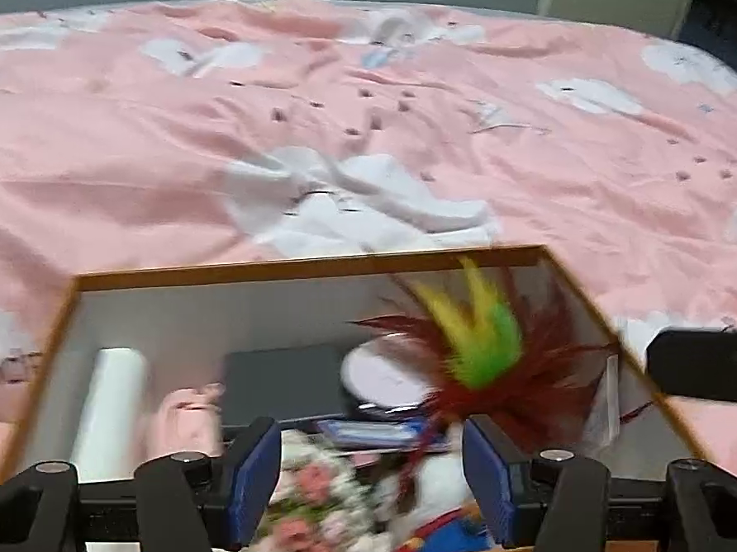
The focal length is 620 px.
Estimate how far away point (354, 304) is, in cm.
36.3
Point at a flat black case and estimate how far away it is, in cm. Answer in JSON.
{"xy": [283, 385], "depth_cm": 34.3}
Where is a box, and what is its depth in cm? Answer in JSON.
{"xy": [242, 274], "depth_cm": 34.2}
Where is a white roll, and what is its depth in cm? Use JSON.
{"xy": [110, 418], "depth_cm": 30.9}
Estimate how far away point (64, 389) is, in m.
0.293
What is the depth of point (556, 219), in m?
0.518
